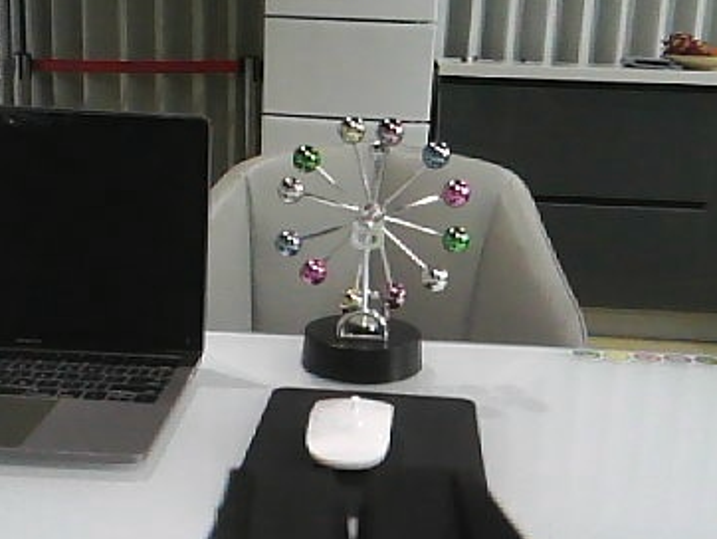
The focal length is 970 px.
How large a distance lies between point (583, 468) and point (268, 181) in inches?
21.56

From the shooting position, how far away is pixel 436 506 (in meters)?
0.108

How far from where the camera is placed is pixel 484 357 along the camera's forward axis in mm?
888

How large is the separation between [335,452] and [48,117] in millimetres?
397

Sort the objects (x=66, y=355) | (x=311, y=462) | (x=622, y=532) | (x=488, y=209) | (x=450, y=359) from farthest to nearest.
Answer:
1. (x=488, y=209)
2. (x=450, y=359)
3. (x=66, y=355)
4. (x=311, y=462)
5. (x=622, y=532)

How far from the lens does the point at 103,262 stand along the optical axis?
83.3cm

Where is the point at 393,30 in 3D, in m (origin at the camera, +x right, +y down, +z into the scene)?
(0.114, -0.788, 3.234)

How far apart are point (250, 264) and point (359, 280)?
285mm

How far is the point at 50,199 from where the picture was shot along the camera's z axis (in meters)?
0.829

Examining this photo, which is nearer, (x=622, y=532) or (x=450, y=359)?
(x=622, y=532)

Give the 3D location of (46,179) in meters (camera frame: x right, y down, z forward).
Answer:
(-0.266, -0.077, 0.828)

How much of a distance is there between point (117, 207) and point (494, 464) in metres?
0.386

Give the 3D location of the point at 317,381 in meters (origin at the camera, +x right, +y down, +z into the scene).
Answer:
(-0.034, 0.094, 0.818)

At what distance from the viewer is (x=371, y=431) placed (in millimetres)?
660

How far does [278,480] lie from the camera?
0.356 ft

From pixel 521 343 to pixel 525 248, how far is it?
102 millimetres

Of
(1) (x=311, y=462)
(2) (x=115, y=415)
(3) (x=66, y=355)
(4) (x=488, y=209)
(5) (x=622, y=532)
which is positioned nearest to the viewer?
(5) (x=622, y=532)

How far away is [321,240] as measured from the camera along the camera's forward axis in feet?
3.624

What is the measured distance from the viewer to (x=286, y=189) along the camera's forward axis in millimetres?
839

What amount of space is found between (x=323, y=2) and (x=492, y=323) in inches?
94.56

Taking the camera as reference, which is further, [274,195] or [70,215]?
[274,195]

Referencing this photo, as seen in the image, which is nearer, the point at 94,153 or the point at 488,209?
the point at 94,153

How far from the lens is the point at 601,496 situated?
0.634m
